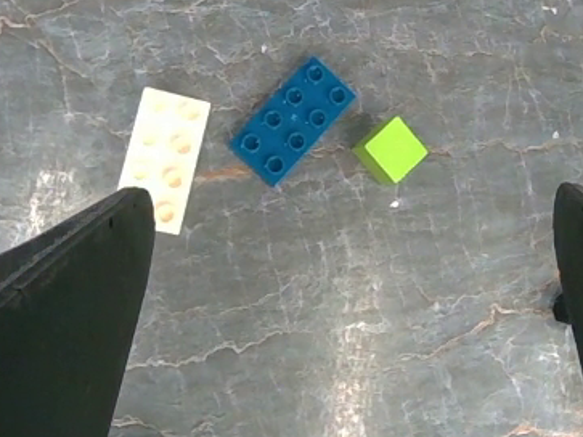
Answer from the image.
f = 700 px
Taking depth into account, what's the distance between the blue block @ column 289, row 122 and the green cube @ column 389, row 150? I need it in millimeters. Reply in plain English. The segment joining the blue block @ column 289, row 122 and the green cube @ column 389, row 150 has a length of 52 millimeters.
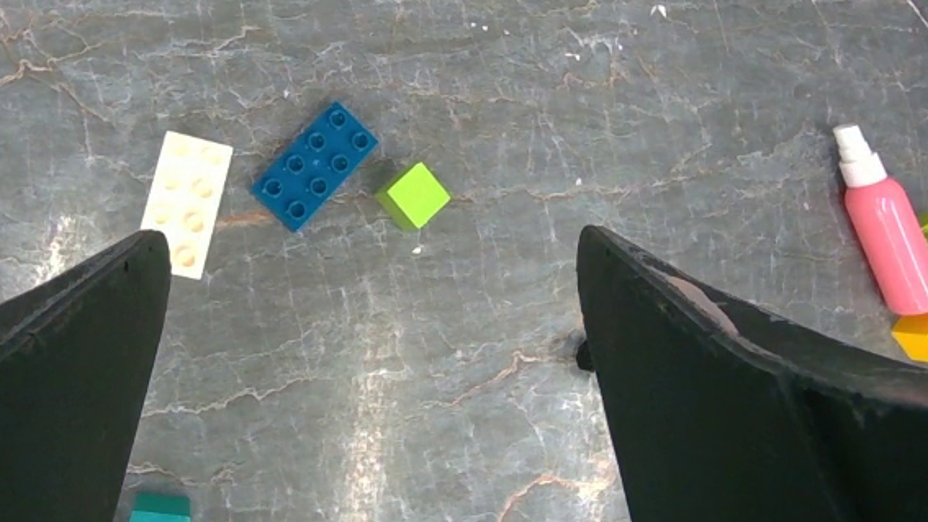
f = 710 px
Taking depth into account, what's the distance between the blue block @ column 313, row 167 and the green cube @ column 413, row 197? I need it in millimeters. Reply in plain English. The segment joining the blue block @ column 313, row 167 and the green cube @ column 413, row 197 has a length of 52 millimeters.
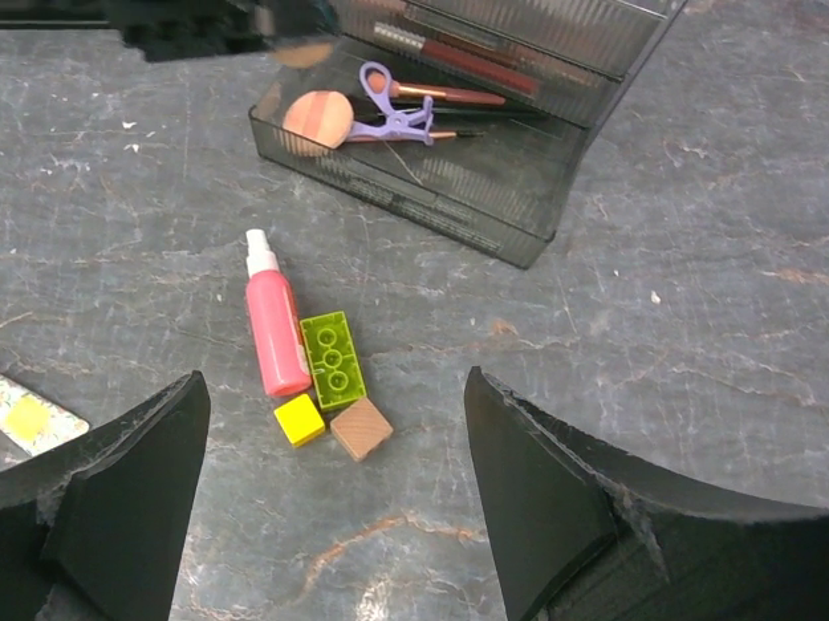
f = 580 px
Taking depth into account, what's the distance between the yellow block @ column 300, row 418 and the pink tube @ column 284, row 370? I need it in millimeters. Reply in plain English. The segment joining the yellow block @ column 300, row 418 and the pink tube @ column 284, row 370 has a length of 33 millimeters.
